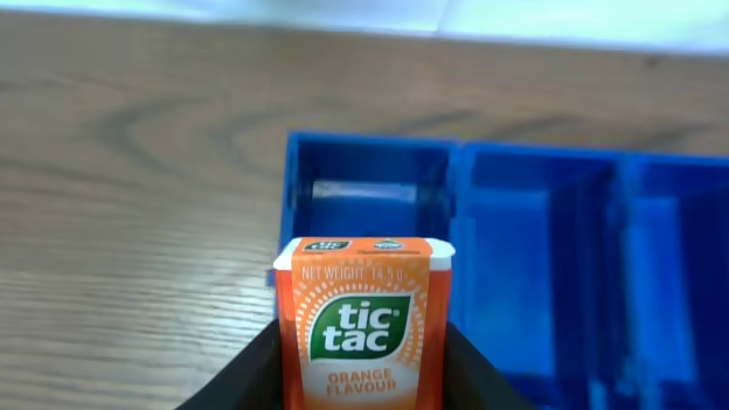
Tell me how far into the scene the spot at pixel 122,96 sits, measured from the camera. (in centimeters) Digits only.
30

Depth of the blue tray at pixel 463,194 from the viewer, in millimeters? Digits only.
210

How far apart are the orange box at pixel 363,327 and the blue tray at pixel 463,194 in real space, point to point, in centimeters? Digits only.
15

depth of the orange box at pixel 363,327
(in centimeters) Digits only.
8

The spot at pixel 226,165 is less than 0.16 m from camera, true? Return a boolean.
False

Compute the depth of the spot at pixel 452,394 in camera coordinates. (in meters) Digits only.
0.06

